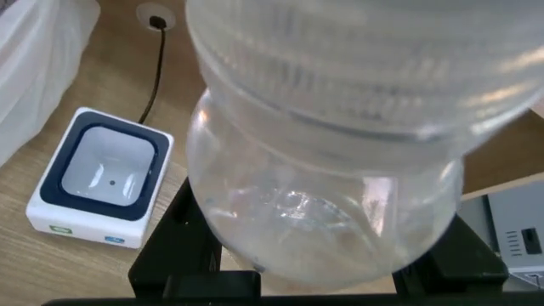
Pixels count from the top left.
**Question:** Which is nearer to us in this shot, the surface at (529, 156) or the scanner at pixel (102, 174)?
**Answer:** scanner at pixel (102, 174)

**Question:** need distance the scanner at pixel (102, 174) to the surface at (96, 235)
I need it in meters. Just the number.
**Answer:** 0.059

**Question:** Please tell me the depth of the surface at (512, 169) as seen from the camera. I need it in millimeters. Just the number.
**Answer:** 334

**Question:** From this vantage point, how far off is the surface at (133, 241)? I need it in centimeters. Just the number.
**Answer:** 27.3

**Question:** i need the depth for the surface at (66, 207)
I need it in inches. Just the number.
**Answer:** 9.9

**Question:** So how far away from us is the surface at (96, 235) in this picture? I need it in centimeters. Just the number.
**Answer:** 26.9

